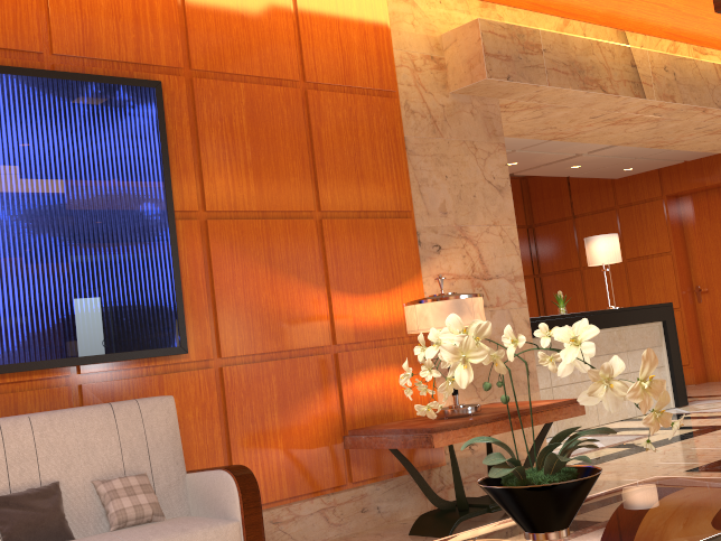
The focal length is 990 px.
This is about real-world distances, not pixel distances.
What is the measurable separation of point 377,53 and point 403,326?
178 cm

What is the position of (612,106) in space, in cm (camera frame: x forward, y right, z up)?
(798, 205, 133)

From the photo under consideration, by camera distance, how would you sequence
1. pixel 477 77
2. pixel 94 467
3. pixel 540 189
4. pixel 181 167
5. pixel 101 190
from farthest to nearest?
pixel 540 189 > pixel 477 77 > pixel 181 167 > pixel 101 190 > pixel 94 467

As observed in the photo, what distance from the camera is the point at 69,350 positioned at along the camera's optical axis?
15.6 ft

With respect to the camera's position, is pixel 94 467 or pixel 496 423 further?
pixel 496 423

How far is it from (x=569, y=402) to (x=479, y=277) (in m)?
1.29

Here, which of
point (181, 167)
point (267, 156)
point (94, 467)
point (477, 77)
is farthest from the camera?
point (477, 77)

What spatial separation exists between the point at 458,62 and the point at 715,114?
3.22 meters

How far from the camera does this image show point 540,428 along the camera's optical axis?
700 cm

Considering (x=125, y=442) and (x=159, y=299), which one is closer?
(x=125, y=442)

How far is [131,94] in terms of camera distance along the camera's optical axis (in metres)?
5.14

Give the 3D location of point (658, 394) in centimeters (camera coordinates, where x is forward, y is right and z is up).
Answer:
(242, 73, -30)

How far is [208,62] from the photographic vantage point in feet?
18.2

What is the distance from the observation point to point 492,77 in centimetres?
665

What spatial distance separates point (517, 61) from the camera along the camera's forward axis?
22.5ft

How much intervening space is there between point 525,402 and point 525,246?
990 cm

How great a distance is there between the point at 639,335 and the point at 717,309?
3790 mm

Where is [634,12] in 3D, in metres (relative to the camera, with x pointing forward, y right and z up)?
(8.56, 2.39, 2.25)

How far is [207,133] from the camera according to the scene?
5.48 meters

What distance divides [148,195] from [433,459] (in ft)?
8.10

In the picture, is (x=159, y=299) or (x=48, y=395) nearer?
(x=48, y=395)

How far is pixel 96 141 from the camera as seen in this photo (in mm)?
4977

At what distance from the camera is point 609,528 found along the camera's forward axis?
8.75 ft
